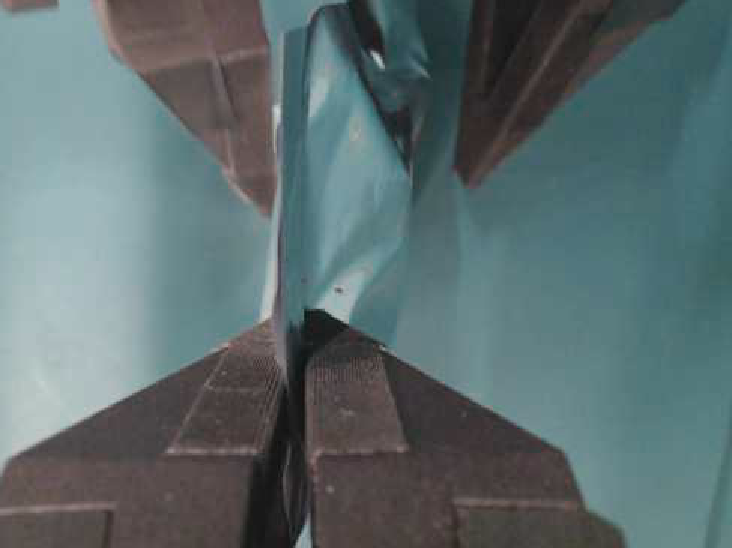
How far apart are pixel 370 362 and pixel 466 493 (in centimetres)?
4.0

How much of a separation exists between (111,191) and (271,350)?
16.2 cm

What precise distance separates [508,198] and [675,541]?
0.449 feet

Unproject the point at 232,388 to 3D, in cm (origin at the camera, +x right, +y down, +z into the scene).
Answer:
(-1.5, 1.3, 11.1)

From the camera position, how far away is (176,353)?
29.3 cm

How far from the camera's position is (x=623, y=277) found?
297 millimetres

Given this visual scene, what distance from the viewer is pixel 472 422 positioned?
98 mm

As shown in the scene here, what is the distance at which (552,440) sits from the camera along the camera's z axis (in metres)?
0.315

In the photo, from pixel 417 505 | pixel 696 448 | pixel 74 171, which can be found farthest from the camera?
pixel 696 448

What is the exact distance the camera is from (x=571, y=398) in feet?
1.017

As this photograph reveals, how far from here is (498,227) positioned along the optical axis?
0.945ft

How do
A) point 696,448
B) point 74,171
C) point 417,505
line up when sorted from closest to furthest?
point 417,505, point 74,171, point 696,448

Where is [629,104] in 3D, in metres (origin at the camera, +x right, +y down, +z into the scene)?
(0.074, -0.048, 0.279)

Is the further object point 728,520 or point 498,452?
point 728,520

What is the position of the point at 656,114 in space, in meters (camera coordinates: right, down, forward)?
(0.082, -0.045, 0.281)

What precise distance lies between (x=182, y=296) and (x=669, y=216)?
145 millimetres

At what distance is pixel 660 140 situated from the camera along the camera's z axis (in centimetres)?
28.4

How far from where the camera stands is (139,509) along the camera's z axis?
0.263ft

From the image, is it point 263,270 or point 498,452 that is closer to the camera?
point 498,452

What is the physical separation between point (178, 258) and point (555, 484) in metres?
0.212

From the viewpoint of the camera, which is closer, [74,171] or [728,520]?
[74,171]

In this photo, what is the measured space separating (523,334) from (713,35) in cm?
10.0

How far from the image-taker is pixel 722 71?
27.8 centimetres
